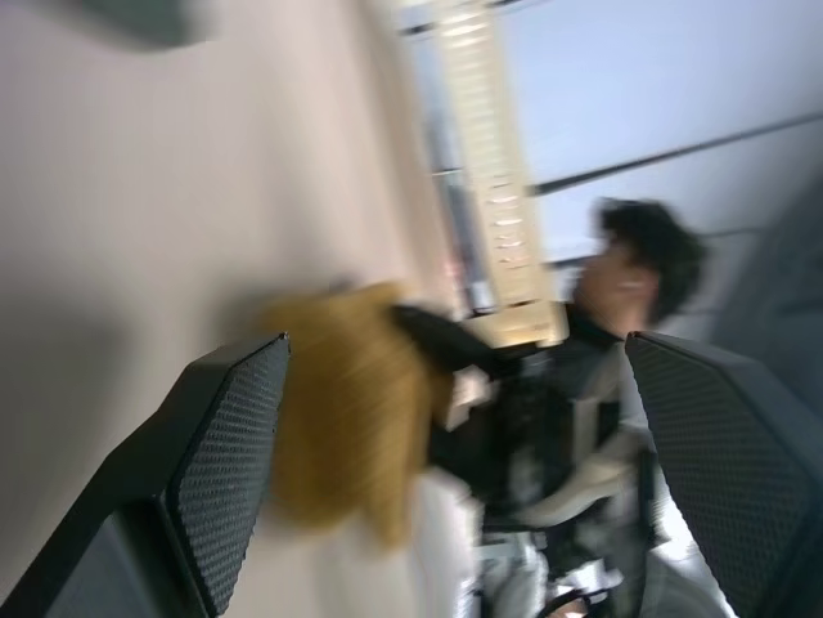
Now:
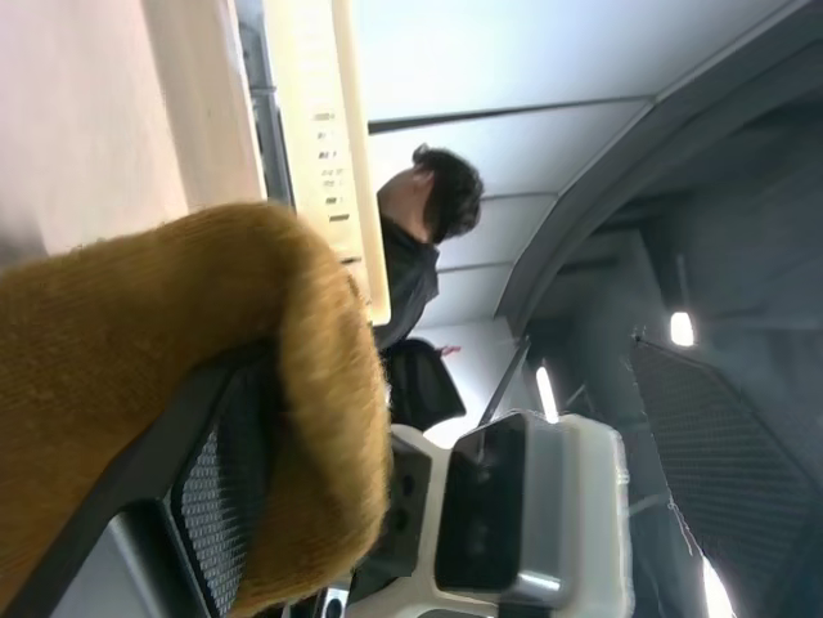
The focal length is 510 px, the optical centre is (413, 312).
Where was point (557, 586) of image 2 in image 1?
hidden
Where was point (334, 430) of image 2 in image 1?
moved
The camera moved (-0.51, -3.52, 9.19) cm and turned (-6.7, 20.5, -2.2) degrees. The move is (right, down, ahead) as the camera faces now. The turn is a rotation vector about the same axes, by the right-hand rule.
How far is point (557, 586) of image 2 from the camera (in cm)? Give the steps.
Match in image 1: hidden, so can't triangulate
Depth: about 10.7 cm
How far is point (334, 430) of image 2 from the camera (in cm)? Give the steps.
Match in image 1: it moved, so can't triangulate
Depth: about 8.0 cm
